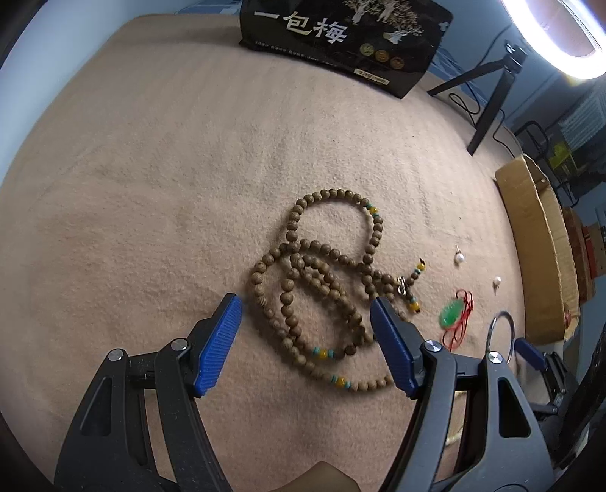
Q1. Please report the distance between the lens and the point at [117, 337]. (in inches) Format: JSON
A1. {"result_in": 4}

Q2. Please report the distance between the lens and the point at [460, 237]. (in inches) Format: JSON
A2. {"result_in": 7}

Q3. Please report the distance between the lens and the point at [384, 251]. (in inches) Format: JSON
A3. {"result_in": 6}

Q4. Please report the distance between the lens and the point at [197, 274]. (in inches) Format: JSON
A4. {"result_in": 5}

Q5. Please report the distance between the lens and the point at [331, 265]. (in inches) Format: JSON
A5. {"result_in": 6}

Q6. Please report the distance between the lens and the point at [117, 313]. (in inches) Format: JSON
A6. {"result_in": 4}

